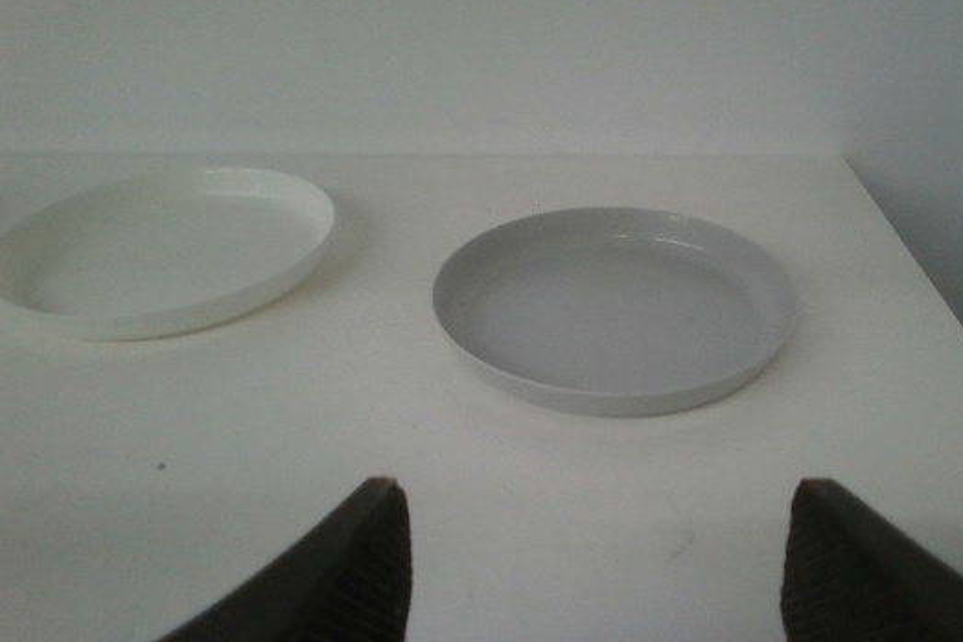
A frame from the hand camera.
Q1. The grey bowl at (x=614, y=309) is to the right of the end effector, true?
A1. yep

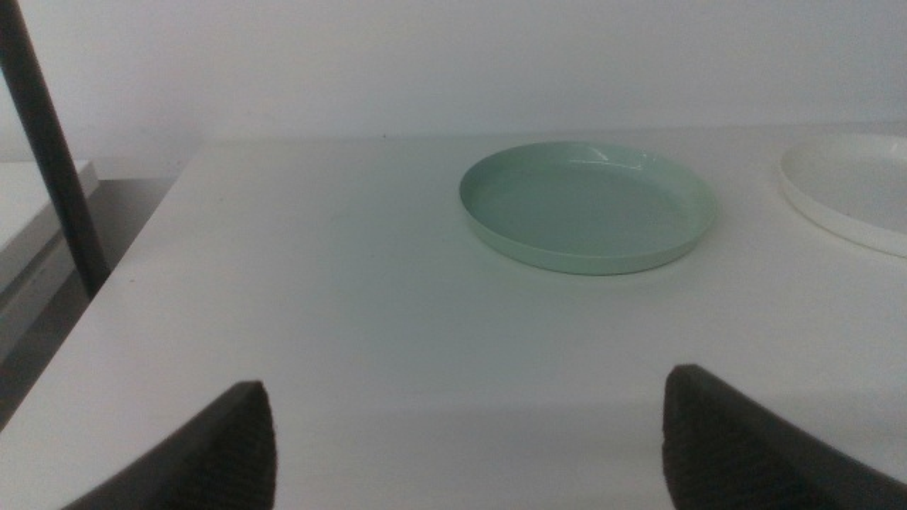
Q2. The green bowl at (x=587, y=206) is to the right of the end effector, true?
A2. yep

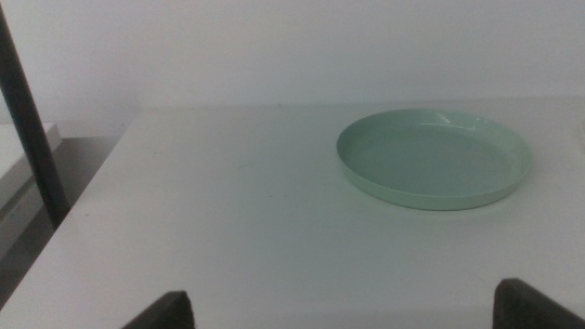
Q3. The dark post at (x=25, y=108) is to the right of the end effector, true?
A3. nope

